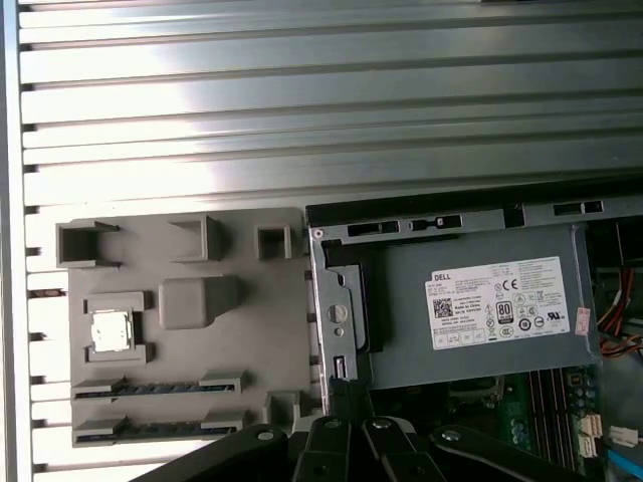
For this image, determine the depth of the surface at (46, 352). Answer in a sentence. Measured from the camera, the surface at (46, 352) is 0.367 m away.
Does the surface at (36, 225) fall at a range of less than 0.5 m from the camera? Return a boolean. true
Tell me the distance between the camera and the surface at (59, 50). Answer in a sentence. The camera sees the surface at (59, 50) at a depth of 0.382 m.
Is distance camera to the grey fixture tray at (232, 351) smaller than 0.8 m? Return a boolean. true
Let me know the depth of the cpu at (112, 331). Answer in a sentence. The photo places the cpu at (112, 331) at a depth of 0.349 m.
